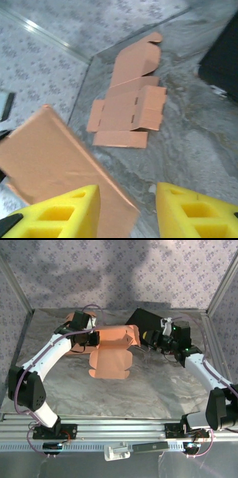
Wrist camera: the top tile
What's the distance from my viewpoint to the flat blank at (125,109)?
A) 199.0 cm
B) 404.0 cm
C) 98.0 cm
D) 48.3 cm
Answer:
D
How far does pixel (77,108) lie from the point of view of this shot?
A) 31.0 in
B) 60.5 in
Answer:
A
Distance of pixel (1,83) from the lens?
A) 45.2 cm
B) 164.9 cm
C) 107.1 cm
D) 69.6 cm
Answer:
D
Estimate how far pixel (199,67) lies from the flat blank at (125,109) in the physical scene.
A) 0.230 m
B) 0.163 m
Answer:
A
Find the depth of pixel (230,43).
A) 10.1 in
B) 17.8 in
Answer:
A
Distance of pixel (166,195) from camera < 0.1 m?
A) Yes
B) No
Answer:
A
